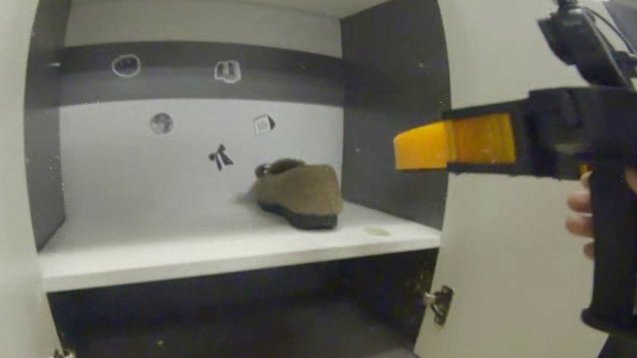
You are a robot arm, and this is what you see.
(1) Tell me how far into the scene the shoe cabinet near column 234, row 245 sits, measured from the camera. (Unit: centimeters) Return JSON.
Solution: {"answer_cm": 33.2}
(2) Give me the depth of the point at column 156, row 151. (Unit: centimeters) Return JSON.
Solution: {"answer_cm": 45.8}
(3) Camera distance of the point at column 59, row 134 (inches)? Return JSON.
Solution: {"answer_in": 15.0}
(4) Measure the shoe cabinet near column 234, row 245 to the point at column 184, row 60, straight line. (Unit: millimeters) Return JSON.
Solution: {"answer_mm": 334}
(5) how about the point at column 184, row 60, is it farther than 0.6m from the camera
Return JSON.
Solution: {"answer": false}
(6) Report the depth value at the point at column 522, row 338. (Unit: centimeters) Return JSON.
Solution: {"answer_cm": 32.0}
